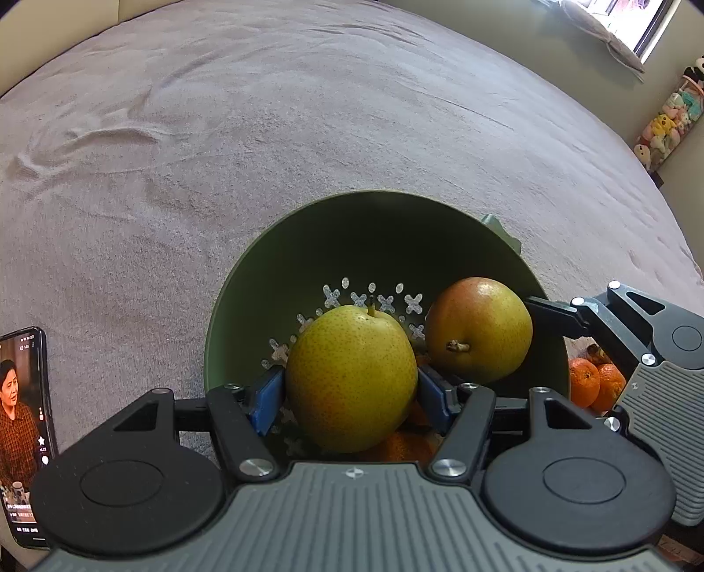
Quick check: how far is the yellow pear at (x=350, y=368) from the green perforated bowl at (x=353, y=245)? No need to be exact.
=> About 0.10 m
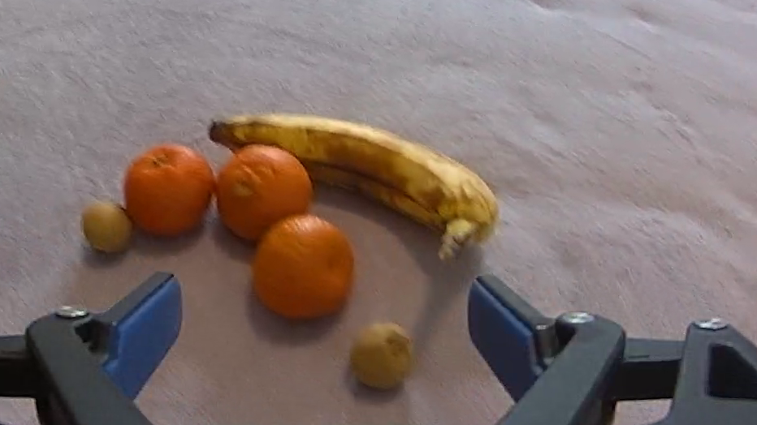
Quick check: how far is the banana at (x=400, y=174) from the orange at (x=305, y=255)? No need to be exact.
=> About 0.07 m
